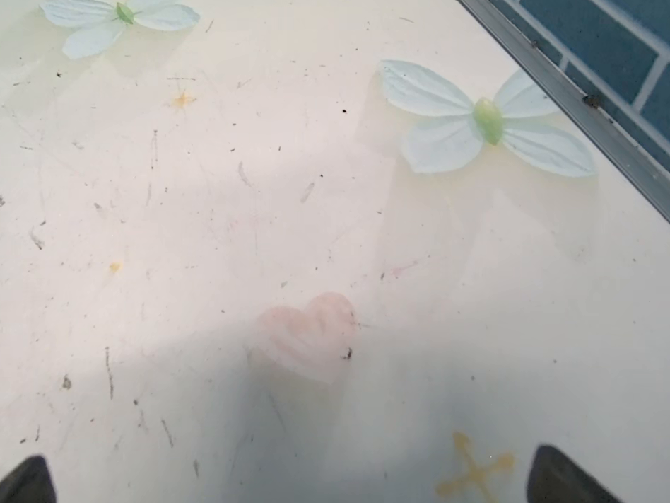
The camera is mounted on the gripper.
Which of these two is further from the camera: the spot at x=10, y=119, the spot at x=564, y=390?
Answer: the spot at x=10, y=119
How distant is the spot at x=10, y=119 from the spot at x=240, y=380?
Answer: about 196 mm
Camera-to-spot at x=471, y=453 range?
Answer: about 161 mm
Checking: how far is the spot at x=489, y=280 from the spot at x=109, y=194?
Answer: about 170 mm
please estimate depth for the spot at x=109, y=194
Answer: about 212 mm
